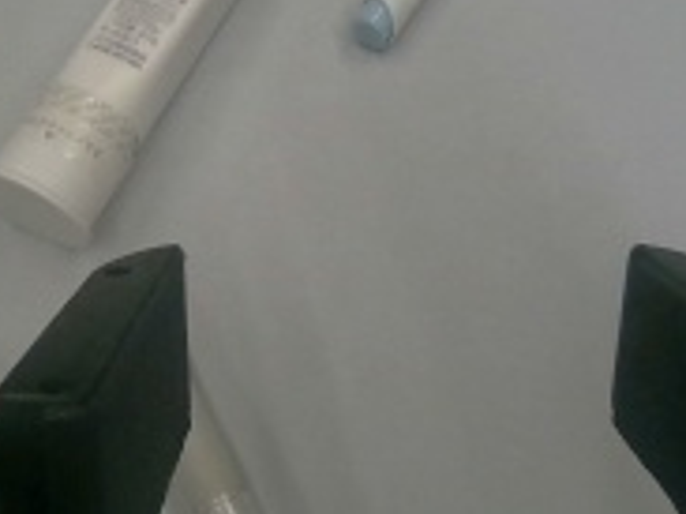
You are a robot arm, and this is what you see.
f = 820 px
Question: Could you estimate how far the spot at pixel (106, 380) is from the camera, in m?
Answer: 0.071m

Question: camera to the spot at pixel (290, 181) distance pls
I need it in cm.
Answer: 19.7cm

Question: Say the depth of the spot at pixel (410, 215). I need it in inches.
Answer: 7.8in

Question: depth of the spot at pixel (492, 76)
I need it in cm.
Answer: 21.6cm

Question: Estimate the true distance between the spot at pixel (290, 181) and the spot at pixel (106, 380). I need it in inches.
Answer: 5.1in

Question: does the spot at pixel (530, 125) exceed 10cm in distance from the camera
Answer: yes

